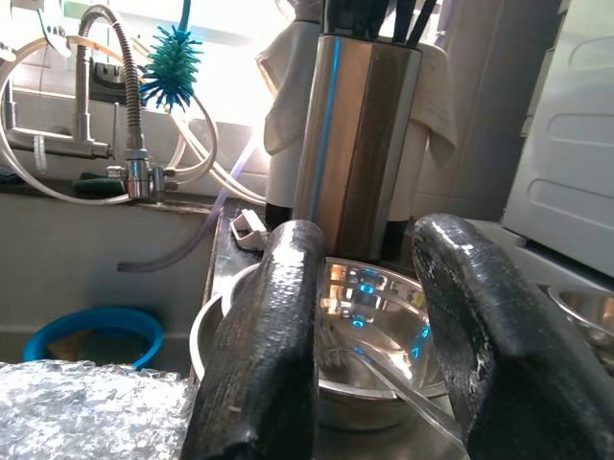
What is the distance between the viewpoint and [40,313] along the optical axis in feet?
1.912

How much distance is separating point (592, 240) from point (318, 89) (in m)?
0.333

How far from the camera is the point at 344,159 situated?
0.397 meters

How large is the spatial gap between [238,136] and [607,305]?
49.5cm

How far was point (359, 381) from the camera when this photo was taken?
0.216 m

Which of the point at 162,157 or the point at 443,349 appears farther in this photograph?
the point at 162,157

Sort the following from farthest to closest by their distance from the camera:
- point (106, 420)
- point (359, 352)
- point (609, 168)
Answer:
point (609, 168) > point (359, 352) > point (106, 420)

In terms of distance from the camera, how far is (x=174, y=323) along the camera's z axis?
61.7cm

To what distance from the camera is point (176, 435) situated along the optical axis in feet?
0.543

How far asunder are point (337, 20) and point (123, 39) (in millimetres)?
232

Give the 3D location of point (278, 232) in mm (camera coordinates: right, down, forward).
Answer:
(-7, 2, 88)

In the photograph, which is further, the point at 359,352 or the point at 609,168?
the point at 609,168

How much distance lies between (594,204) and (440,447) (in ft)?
1.184

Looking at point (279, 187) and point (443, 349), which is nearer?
point (443, 349)

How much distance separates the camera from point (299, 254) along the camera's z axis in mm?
77

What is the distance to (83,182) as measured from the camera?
20.66 inches

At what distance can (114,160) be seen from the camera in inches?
22.07

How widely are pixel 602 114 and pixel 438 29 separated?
0.288 metres

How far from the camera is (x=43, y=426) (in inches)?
5.97

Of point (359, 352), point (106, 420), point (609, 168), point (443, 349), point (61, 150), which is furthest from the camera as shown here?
point (61, 150)

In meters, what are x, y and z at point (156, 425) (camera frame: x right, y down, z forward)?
(-0.066, 0.088, 0.165)

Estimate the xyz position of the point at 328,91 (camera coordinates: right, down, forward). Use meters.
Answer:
(0.021, -0.133, 0.390)

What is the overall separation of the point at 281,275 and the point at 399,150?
36.3 centimetres
